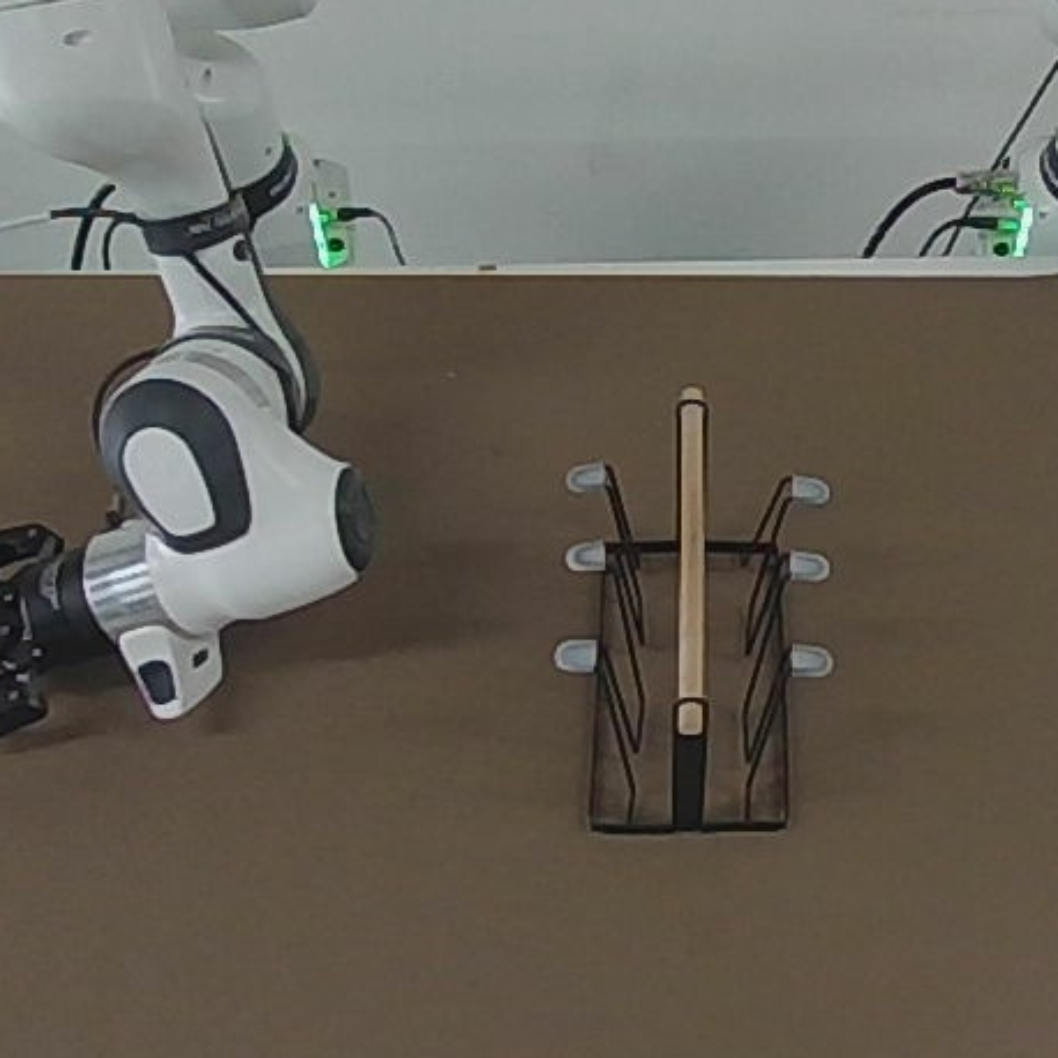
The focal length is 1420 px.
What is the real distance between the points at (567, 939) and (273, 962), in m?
0.183
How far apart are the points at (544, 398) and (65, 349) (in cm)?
40.1
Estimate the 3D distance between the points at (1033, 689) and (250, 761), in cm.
55.0
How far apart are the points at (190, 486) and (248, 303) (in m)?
0.153
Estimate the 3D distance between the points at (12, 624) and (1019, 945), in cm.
69.5
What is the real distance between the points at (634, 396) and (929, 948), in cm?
50.5
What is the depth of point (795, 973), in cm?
88.9
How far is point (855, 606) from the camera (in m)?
1.051
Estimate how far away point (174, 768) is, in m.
0.963
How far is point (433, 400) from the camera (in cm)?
116.2
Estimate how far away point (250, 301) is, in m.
0.936
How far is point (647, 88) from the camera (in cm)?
182.6
